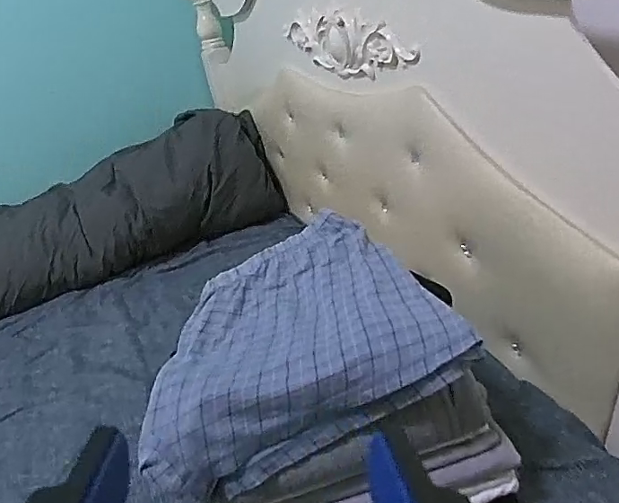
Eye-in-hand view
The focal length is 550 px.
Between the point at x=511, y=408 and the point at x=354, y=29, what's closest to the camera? The point at x=511, y=408
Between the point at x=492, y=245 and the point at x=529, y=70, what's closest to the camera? The point at x=529, y=70
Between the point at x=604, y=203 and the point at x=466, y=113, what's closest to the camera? The point at x=604, y=203
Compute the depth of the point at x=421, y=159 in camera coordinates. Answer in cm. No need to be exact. 70 cm
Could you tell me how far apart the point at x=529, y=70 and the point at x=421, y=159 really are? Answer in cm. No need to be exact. 23 cm
